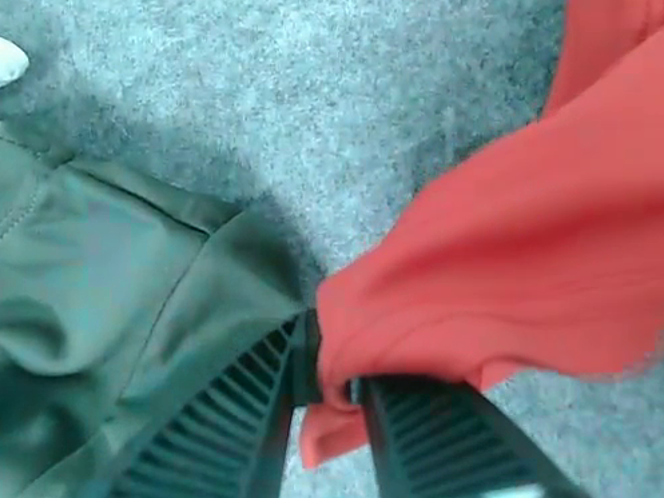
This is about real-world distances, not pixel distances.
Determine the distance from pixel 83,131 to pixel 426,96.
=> ~11.9 cm
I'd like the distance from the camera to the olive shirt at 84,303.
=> ~18.6 cm
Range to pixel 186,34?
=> ~20.4 cm
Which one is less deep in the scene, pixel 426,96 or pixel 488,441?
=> pixel 488,441
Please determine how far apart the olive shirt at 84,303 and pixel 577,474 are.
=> ~16.2 cm
